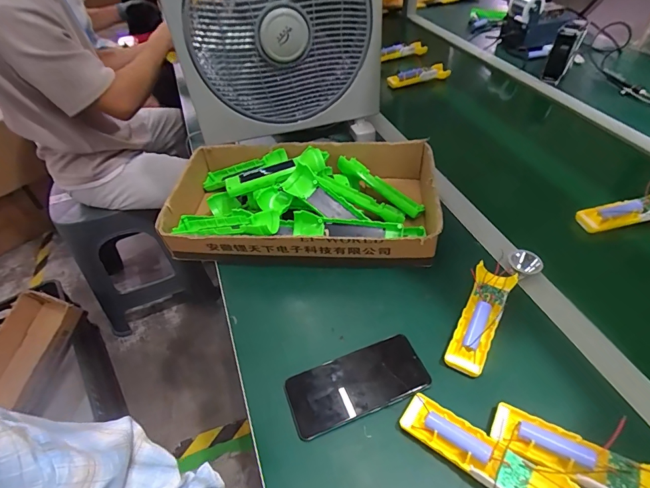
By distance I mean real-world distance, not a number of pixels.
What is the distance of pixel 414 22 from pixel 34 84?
1257mm

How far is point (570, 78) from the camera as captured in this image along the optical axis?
1057 millimetres

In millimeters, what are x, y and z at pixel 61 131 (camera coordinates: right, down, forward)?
(-613, -262, 886)

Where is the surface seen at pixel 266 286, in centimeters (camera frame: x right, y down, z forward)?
(-8.7, 6.3, 57.0)

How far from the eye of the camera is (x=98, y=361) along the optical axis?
117.5 cm

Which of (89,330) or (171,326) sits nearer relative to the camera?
(89,330)

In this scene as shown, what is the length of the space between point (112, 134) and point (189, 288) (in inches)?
23.62

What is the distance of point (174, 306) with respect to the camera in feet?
4.588

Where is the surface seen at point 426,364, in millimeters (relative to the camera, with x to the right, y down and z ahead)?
(122, 144, 457)

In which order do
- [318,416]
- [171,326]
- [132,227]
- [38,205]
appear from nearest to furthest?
[318,416] < [132,227] < [171,326] < [38,205]

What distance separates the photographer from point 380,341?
1.587 ft

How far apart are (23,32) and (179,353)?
0.977m

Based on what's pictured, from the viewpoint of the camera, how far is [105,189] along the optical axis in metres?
1.021

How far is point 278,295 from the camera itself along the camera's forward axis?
561 millimetres

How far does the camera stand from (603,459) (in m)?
0.357

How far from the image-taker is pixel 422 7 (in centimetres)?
151.5

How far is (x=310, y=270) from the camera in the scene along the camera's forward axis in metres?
0.582

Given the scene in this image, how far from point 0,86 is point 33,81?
7.1cm

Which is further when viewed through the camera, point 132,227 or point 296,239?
point 132,227

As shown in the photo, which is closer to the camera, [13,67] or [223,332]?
[13,67]

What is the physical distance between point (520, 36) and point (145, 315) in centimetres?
154.2

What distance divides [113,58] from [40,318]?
0.763 metres

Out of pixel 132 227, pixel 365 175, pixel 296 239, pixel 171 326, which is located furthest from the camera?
pixel 171 326
